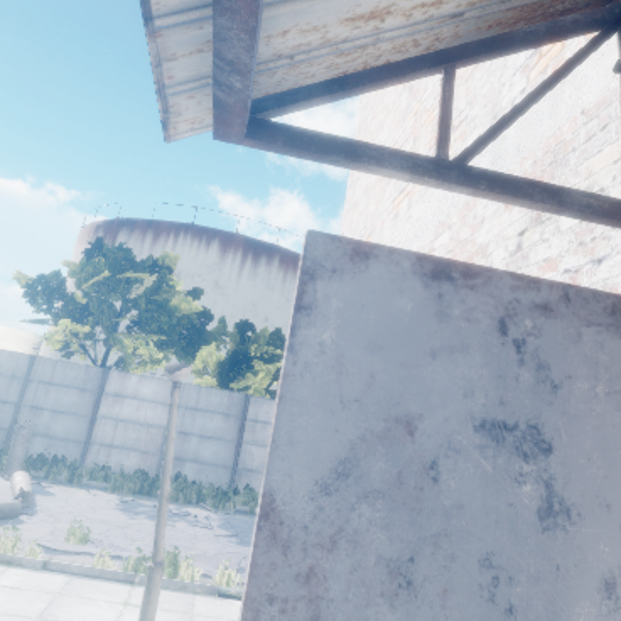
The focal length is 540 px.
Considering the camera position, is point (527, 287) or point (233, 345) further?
point (233, 345)

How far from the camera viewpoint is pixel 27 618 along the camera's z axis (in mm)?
7596

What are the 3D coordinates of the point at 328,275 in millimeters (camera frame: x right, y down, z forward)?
(43, -96, 1365)

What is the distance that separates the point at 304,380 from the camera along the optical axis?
4.31 feet

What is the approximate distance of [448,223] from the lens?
146 inches

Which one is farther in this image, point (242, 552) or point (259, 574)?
point (242, 552)

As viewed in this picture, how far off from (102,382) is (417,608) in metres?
22.5

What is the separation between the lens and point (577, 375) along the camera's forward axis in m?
1.44

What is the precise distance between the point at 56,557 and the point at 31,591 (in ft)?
6.06

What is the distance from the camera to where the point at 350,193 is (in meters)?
7.74

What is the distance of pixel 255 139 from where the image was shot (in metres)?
1.62

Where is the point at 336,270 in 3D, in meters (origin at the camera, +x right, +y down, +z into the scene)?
(0.06, -0.11, 1.37)

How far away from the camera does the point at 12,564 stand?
30.9ft

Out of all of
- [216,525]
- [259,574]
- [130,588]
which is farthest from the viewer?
[216,525]

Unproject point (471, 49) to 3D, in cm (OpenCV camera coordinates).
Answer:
(57, -93, 182)

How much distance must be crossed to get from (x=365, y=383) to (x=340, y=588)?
1.39 feet

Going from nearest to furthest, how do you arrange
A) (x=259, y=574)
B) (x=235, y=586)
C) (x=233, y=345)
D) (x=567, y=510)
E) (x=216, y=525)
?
(x=259, y=574)
(x=567, y=510)
(x=235, y=586)
(x=216, y=525)
(x=233, y=345)

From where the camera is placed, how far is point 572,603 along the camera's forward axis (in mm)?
1338

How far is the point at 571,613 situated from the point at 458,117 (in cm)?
329

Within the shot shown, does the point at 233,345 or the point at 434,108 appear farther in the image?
the point at 233,345

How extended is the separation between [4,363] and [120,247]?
646 centimetres

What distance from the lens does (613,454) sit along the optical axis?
1416 millimetres

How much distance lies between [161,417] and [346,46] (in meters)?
22.2
